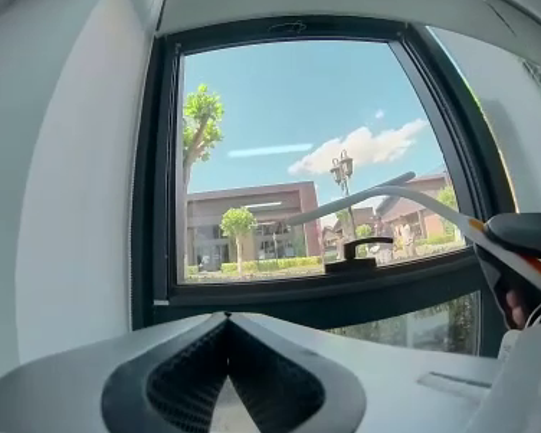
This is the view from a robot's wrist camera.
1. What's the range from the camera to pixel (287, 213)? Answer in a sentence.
Pixel (287, 213) lies at roughly 48.0 cm from the camera.
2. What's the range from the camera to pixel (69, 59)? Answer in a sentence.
Pixel (69, 59) lies at roughly 18.6 cm from the camera.
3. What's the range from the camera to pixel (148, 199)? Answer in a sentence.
Pixel (148, 199) lies at roughly 39.6 cm from the camera.
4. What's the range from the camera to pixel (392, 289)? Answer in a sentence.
Pixel (392, 289) lies at roughly 41.1 cm from the camera.
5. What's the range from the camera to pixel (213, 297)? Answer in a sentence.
Pixel (213, 297) lies at roughly 39.0 cm from the camera.
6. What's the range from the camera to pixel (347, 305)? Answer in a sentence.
Pixel (347, 305) lies at roughly 40.2 cm from the camera.
